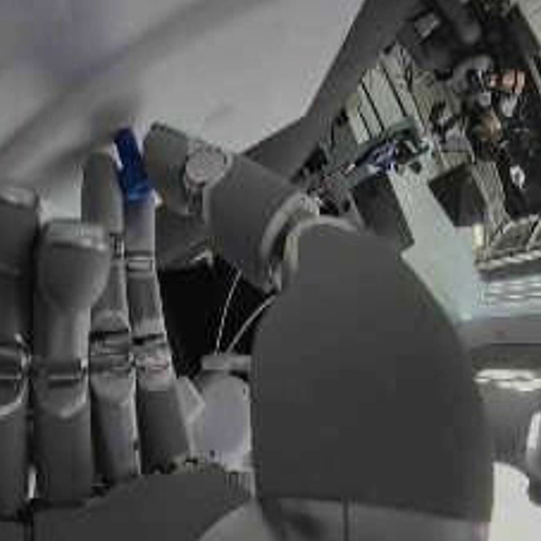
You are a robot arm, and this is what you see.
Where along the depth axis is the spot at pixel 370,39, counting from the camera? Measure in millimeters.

About 195 mm from the camera.

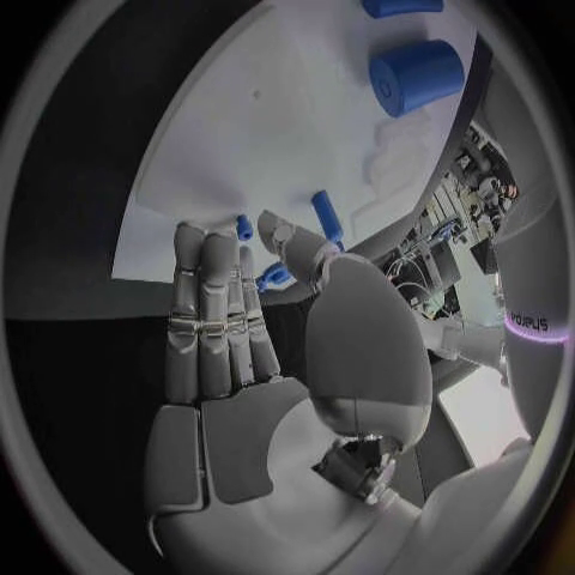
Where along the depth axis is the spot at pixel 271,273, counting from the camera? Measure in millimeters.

About 277 mm from the camera.

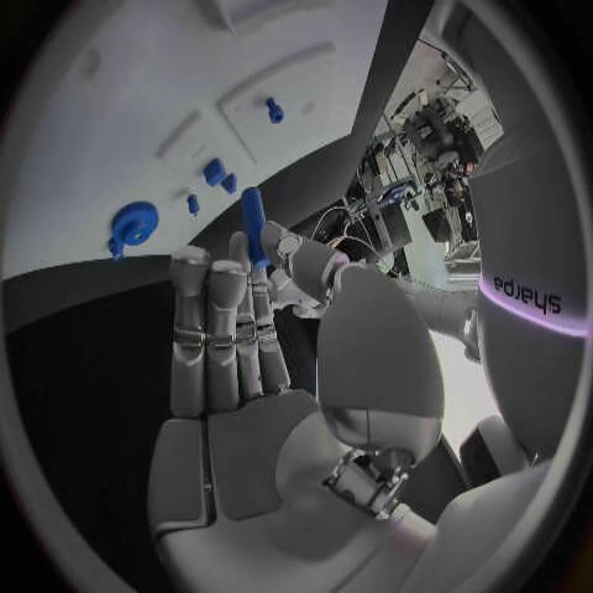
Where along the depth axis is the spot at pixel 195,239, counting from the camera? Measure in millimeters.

About 310 mm from the camera.

